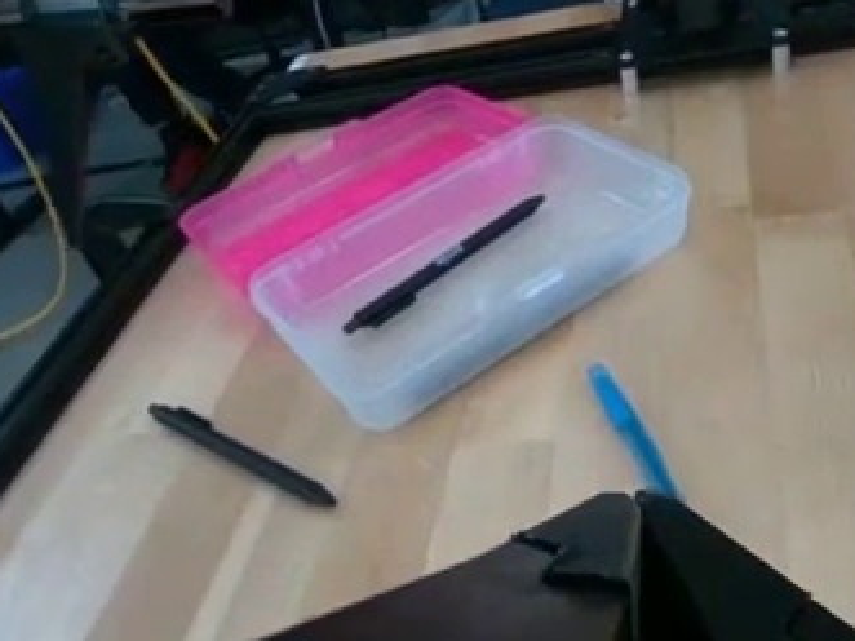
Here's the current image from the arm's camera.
Q: A vertical line sweeps across the photo from right to left. Which does it reach last, the blue pen at (616,407) or the black pen at (179,420)?
(A) the blue pen
(B) the black pen
A: B
Q: In the camera image, with column numbers increasing leftward, does the black pen at (179,420) have a larger or smaller column number than the gripper?
(A) smaller
(B) larger
A: B
